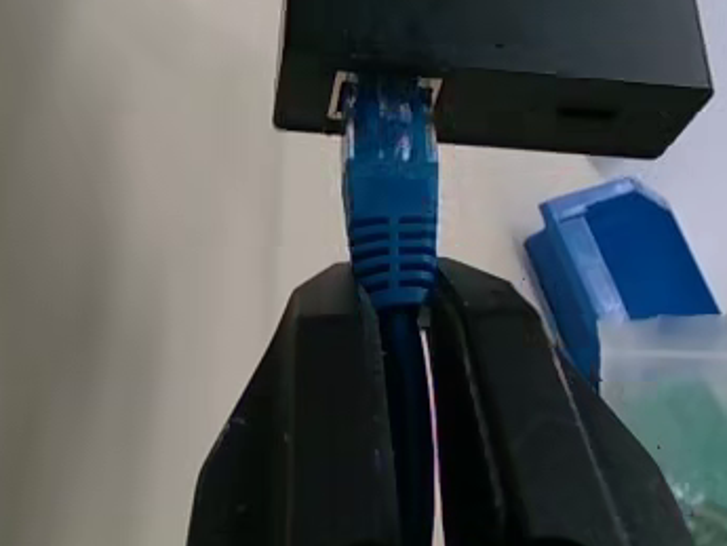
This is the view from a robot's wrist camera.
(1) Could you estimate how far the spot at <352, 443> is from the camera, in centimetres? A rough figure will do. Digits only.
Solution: 7
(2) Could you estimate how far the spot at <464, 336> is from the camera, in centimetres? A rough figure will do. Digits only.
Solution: 8
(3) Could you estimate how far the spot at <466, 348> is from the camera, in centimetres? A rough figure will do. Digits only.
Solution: 8
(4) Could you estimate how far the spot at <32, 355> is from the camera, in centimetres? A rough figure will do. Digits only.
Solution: 17
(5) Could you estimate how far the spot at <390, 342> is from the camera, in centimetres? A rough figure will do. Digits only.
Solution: 9
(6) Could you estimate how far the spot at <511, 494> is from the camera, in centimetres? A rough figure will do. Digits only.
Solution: 6
